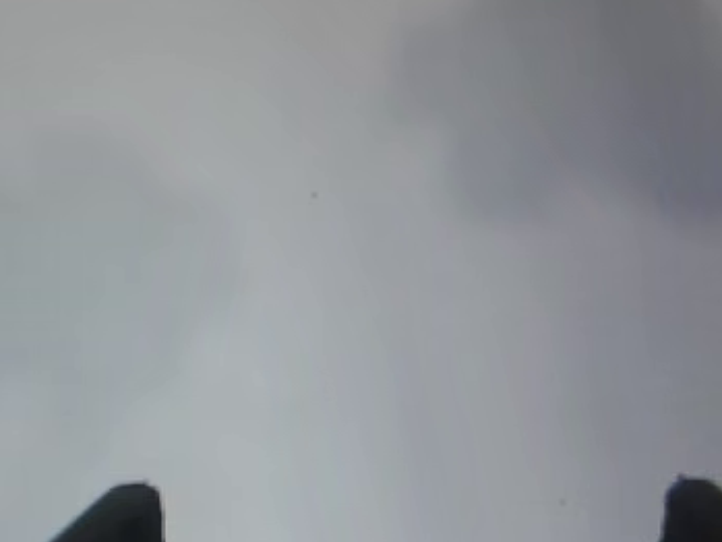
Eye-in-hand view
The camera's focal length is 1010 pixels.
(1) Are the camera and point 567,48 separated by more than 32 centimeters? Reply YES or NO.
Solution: NO
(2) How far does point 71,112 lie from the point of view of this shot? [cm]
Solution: 26.2 centimeters
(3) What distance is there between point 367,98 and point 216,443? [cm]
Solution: 9.6 centimeters
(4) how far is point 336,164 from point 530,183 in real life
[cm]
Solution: 5.0 centimeters
